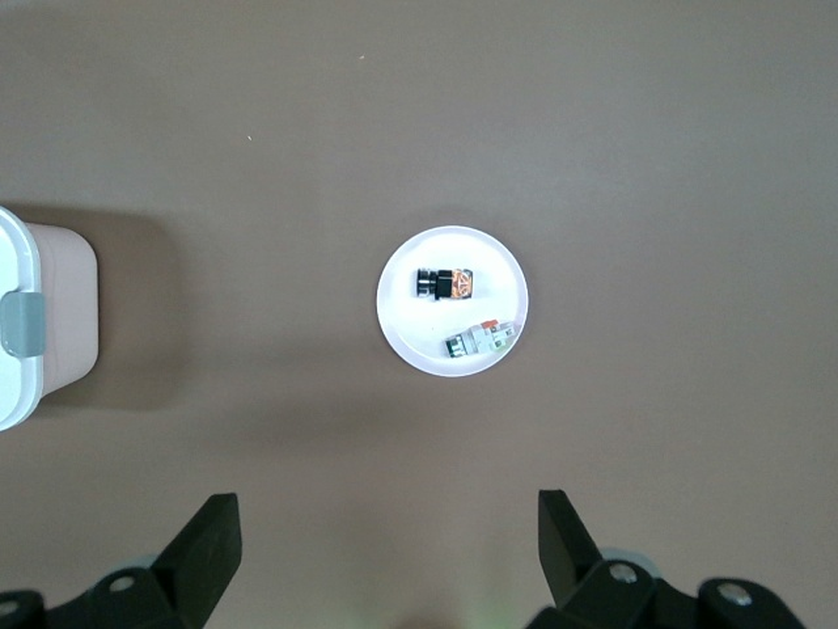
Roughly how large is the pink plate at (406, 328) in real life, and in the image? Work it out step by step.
Physical size ≈ 18.8 cm
Edge pixels: (377, 290), (528, 312)
Size in pixels = √((528 - 377)² + (312 - 290)²) = 153 px
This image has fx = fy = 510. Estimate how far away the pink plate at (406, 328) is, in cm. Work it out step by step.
Depth = focal length × physical size / size in pixels = 510 × 18.8 / 153 = 62.7 cm
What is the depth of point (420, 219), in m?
0.627
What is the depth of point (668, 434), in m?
0.648
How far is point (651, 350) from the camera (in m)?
0.636
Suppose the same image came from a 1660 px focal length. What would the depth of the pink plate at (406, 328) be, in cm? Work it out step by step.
Depth = focal length × physical size / size in pixels = 1660 × 18.8 / 153 = 204.0 cm
